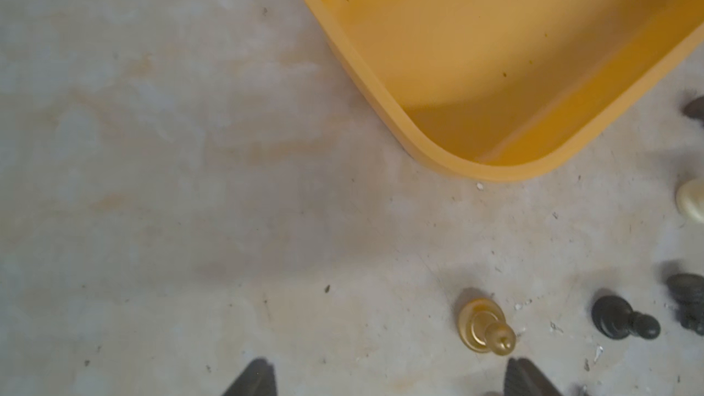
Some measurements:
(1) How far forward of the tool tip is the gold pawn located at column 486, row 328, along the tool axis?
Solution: 2.3 inches
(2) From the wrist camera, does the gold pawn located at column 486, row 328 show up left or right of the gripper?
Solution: Right
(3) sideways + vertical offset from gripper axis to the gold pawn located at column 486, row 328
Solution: Right: 2.1 inches, then down: 2.3 inches
